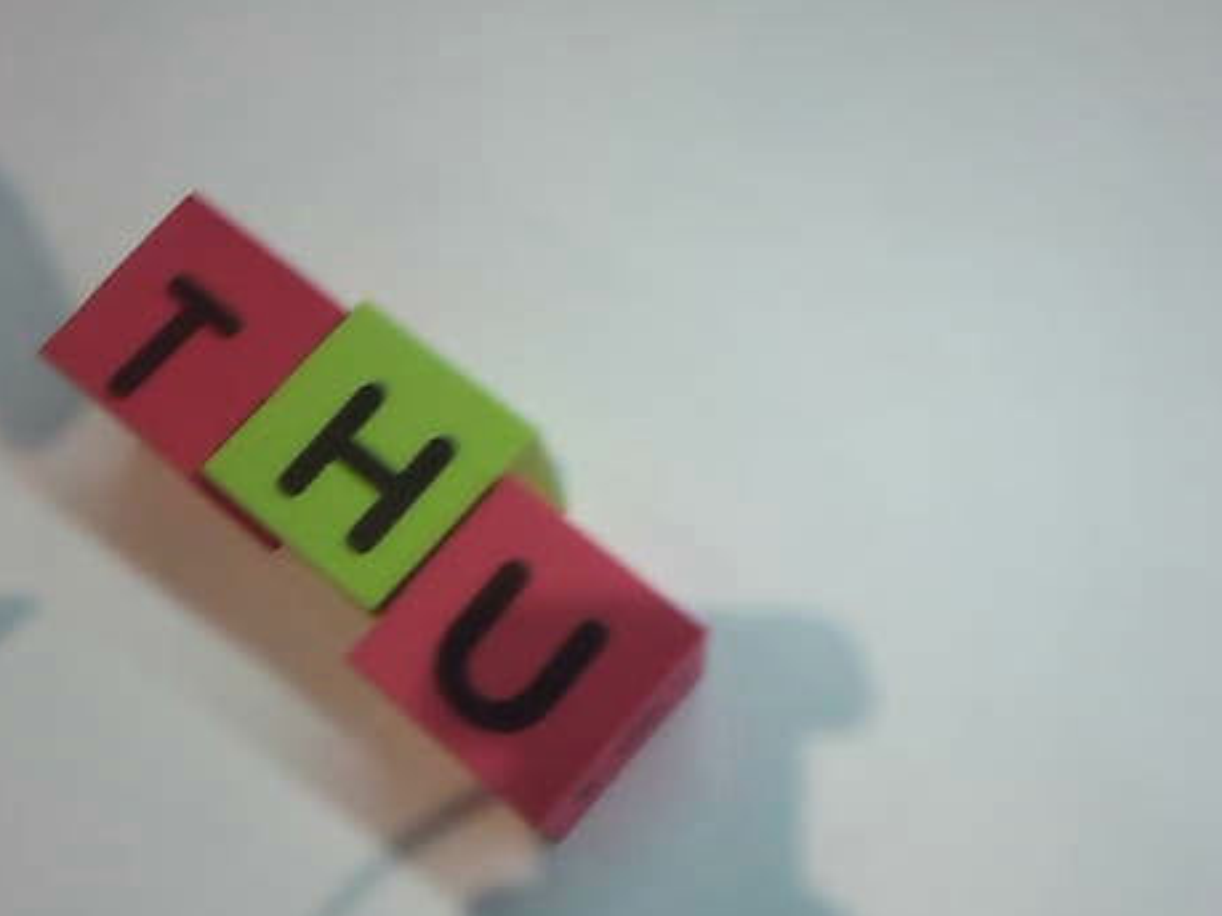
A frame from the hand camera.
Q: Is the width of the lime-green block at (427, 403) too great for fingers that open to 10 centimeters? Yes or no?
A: no
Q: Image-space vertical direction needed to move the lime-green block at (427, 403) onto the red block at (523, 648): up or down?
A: down
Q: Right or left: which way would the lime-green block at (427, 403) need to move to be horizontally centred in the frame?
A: right
